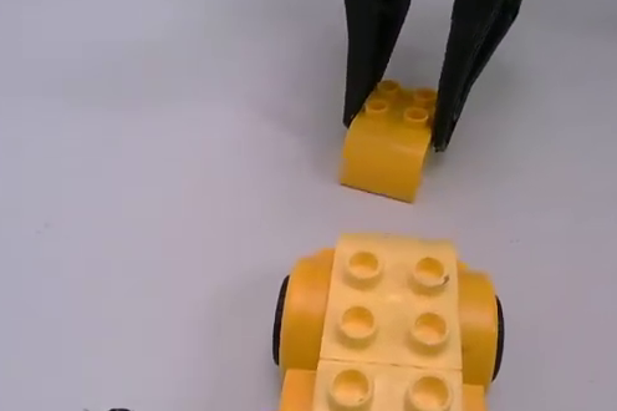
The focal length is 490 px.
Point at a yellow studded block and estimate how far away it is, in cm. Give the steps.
Pixel: (387, 145)
Edge pixels: (349, 127), (428, 148)
Size in pixels = sqrt((428 - 349)^2 + (148 - 127)^2) = 82 px
Physical size: about 3.2 cm
Distance = focal length * physical size / size in pixels = 490 * 3.2 / 82 = 19.1 cm
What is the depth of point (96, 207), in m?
0.184
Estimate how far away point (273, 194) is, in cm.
19.4
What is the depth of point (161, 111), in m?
0.225
